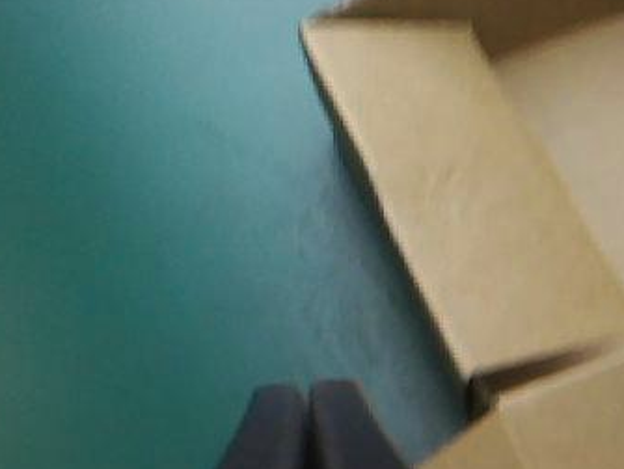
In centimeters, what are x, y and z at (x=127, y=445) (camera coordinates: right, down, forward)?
(-8.8, 10.1, 44.3)

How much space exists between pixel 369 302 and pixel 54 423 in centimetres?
16.5

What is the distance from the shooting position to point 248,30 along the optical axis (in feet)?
1.72

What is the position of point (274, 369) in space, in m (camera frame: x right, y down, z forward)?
(-0.018, 0.066, 0.448)

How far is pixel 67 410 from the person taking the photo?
1.488 ft

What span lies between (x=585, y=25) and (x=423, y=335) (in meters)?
0.18

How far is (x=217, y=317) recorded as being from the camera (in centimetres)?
46.2

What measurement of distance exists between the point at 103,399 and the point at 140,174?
0.404 ft

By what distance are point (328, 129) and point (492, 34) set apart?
98 millimetres

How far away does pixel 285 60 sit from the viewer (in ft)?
1.68

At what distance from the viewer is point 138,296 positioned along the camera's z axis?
471 mm

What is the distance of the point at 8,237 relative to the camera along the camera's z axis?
1.620 ft

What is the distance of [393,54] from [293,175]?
0.11 meters

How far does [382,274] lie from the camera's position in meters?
0.46

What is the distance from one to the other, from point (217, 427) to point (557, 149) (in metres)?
0.21

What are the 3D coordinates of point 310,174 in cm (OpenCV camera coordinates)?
(-0.1, -3.2, 48.5)

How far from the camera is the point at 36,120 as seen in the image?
52.1 cm

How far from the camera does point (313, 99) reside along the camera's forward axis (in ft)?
1.64
